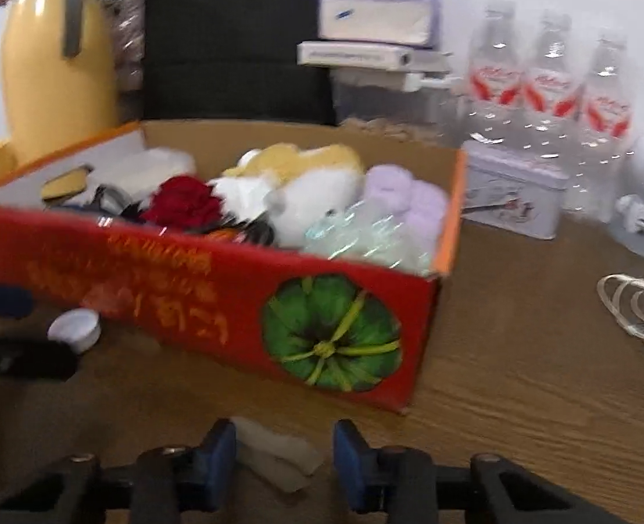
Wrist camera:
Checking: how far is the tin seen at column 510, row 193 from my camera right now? 14.1 inches.
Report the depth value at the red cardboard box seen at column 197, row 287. 6.9 inches.
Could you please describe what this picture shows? A robot gripper's two dark fingers point toward a wooden table holding an open cardboard box of assorted soft-looking items, with bottles, containers and a yellow jug-like vessel behind it.
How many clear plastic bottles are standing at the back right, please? Three bottles.
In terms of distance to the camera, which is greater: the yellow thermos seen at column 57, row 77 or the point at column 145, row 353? The yellow thermos seen at column 57, row 77.
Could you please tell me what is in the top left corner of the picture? It is a yellow jug-like vessel with a dark handle.
